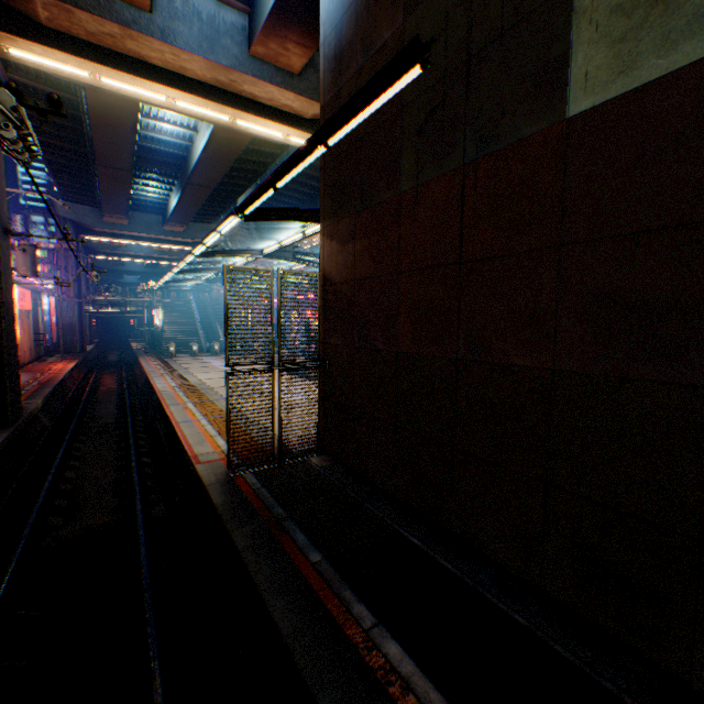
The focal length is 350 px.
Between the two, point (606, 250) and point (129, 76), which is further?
point (129, 76)

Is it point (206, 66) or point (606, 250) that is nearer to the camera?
point (606, 250)

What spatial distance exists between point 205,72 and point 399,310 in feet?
44.6

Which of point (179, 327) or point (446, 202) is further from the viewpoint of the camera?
point (179, 327)

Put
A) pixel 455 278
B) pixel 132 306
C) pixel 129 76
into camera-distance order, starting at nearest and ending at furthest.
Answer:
pixel 455 278 < pixel 129 76 < pixel 132 306

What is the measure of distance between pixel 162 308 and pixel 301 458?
1256 inches

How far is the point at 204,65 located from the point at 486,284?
573 inches

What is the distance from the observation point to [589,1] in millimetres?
3953

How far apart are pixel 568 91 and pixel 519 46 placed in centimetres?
111

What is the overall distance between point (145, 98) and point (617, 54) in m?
16.7

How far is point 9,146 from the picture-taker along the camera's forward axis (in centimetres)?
385

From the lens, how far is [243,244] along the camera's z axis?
44906 millimetres

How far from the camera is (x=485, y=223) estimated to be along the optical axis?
5.17 meters

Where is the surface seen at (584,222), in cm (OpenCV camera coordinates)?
(270, -150, 408)

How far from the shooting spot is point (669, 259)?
11.4ft

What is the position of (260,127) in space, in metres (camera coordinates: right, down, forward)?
(-4.19, -10.25, 16.05)

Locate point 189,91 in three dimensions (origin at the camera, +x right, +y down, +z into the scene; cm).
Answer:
(-638, -1024, 1385)

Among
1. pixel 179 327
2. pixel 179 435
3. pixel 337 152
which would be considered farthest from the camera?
pixel 179 327

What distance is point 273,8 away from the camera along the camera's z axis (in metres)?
11.6

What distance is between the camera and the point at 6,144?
4000 mm

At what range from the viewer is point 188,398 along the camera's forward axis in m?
16.2

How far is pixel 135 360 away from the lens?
38.3 m

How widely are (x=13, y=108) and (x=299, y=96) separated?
13832 mm
